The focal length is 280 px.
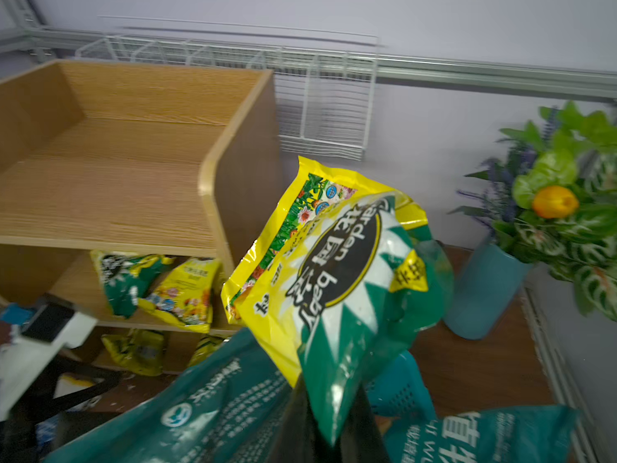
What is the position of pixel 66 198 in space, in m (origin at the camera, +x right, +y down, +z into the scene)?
(-0.275, -0.035, 0.332)

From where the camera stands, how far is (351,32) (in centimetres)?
50.6

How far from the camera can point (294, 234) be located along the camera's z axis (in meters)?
0.142

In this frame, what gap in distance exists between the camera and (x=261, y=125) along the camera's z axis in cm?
36.6

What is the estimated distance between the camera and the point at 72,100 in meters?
0.445

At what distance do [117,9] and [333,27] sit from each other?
450mm

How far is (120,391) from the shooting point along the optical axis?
48.9 cm

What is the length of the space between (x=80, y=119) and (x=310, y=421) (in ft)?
1.883

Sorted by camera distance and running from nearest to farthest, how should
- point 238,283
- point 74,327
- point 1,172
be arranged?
point 238,283
point 74,327
point 1,172

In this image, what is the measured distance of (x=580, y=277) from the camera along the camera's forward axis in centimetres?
28.4

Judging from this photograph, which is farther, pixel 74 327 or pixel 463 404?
pixel 463 404

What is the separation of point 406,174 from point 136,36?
656mm

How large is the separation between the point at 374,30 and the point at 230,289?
528mm

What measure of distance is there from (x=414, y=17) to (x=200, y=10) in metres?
0.402

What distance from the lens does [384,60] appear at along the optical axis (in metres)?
0.503

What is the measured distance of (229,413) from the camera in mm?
218

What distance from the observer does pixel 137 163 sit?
15.20 inches

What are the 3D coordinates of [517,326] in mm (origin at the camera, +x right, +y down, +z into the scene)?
(454, 192, 577)

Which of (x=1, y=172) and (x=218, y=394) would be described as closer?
(x=218, y=394)

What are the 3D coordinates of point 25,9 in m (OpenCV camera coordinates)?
(-0.593, -0.435, 0.618)

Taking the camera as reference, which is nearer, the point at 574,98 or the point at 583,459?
the point at 583,459

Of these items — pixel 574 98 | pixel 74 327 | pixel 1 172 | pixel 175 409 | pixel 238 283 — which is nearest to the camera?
pixel 238 283

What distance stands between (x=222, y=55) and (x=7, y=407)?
574 mm
